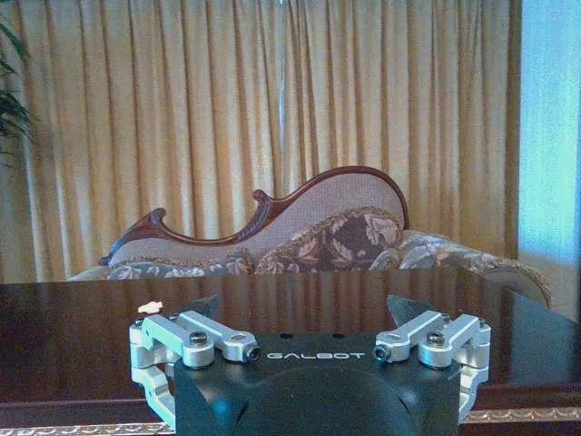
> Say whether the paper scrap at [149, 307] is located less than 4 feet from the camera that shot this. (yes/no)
yes
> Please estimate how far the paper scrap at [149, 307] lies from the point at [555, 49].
7 feet
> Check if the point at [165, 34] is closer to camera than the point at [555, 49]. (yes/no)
no
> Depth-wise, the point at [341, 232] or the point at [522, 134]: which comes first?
the point at [341, 232]
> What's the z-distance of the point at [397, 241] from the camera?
5 feet
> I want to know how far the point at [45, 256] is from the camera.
8 feet
